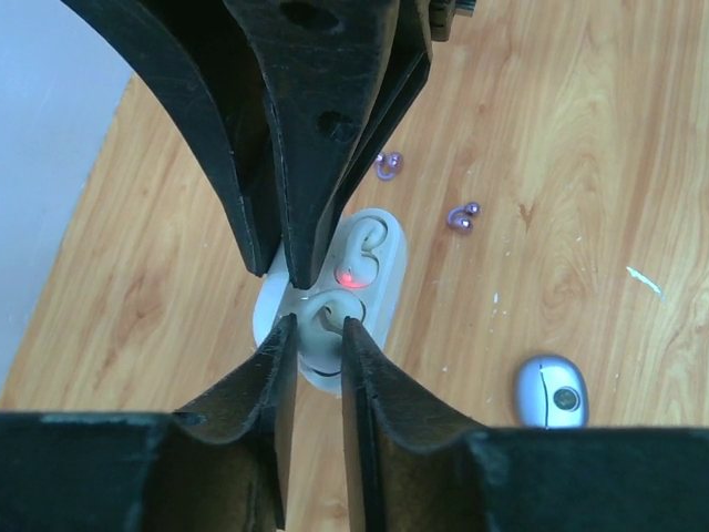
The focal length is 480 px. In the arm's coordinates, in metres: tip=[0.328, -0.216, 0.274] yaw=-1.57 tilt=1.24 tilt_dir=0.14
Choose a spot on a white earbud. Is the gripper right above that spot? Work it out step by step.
White earbud: at (356, 270)
Where the gripper would land: (324, 329)
Offset right in the picture: about 0.009 m
Offset up in the picture: about 0.021 m
Picture right, in the arm's axes = (cos(yaw), sin(yaw)) = (cos(-1.57), sin(-1.57)) = (0.001, -1.000)
Picture up, in the arm's axes = (-sin(yaw), cos(yaw)) = (1.000, 0.001)
Move = offset right * picture right + offset up * picture up = 0.009 * (0.001, -1.000) + 0.021 * (1.000, 0.001) = (0.021, -0.009) m
Goal = tip + move = (0.328, -0.216) + (0.021, -0.009) = (0.349, -0.225) m
Distance to move = sqrt(0.021^2 + (-0.009)^2) = 0.023 m
Lined up (within 0.02 m)? 0.023 >= 0.02, so no
